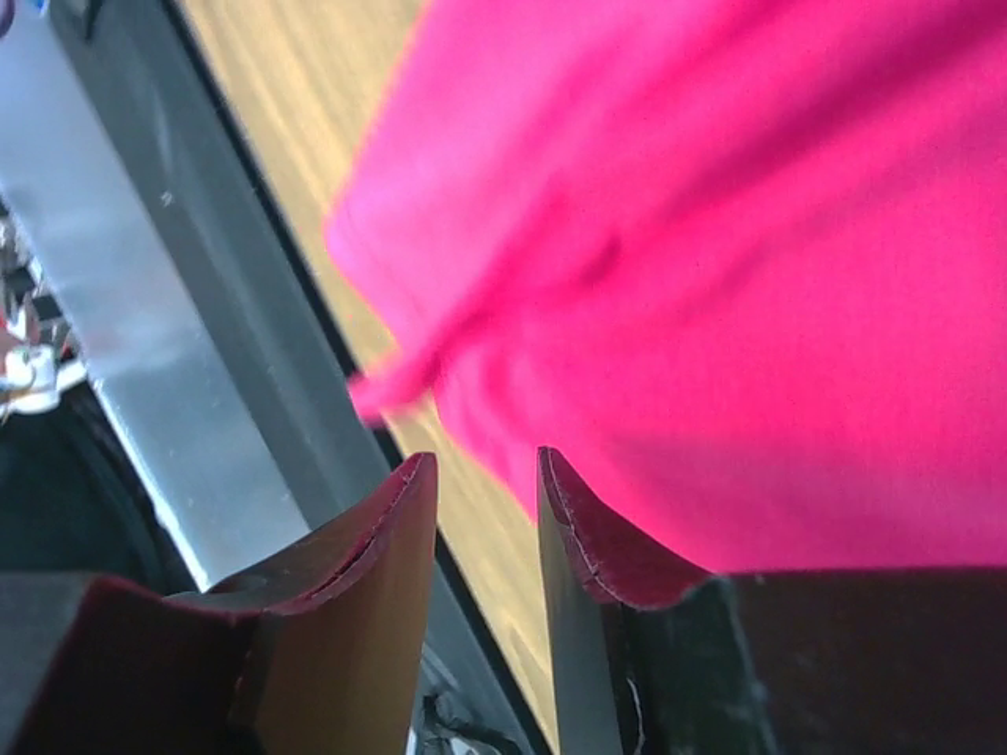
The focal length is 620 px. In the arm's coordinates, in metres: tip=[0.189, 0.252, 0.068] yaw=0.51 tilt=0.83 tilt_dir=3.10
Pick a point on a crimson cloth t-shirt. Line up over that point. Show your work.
Crimson cloth t-shirt: at (677, 243)
Going straight down, the gripper lands at: (571, 410)
Gap right in the picture ≈ 0.026 m
Gap up in the picture ≈ 0.051 m
Picture right, in the arm's axes = (cos(yaw), sin(yaw)) = (cos(0.51), sin(0.51)) = (0.873, 0.488)
Picture up, in the arm's axes = (-sin(yaw), cos(yaw)) = (-0.488, 0.873)
Move = gap right × picture right + gap up × picture up = 0.026 × (0.873, 0.488) + 0.051 × (-0.488, 0.873) = (-0.002, 0.057) m
Target = tip + move = (0.189, 0.252) + (-0.002, 0.057) = (0.187, 0.309) m
Distance to move = √((-0.002)² + 0.057²) = 0.057 m
Lined up before moving (within 0.02 m)? 0.057 ≥ 0.02, so no
